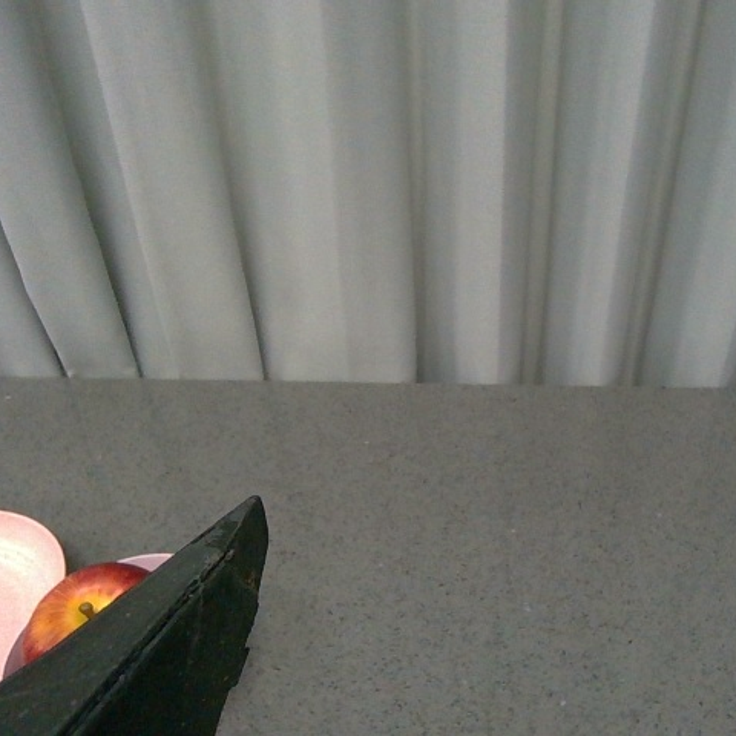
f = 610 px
How far left/right, up/down and in/out from the fingertips is the apple?
1) left: 0.217 m / up: 0.203 m / forward: 0.150 m 2) left: 0.217 m / down: 0.203 m / forward: 0.150 m 3) right: 0.217 m / up: 0.203 m / forward: 0.150 m 4) right: 0.217 m / down: 0.203 m / forward: 0.150 m
Answer: 2
